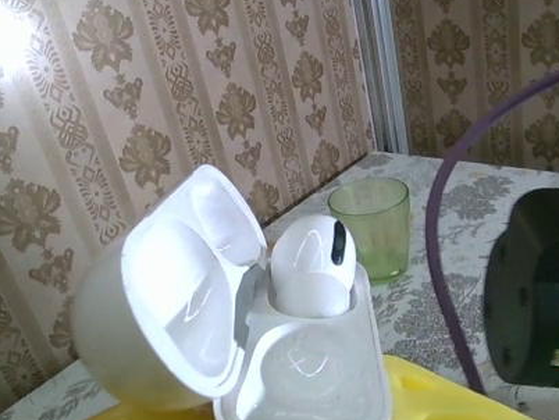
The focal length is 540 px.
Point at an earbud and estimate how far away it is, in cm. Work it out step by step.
Pixel: (313, 255)
Endpoints: (270, 266), (355, 266)
Span in pixels = 355 - 270 = 85 px
True span: about 1.4 cm
Distance from the camera = focal length * true span / span in pixels = 540 * 1.4 / 85 = 8.9 cm
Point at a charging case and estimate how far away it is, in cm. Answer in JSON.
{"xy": [178, 328], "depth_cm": 6.2}
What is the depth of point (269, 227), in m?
0.736
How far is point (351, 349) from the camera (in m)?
0.075
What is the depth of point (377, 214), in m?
0.520
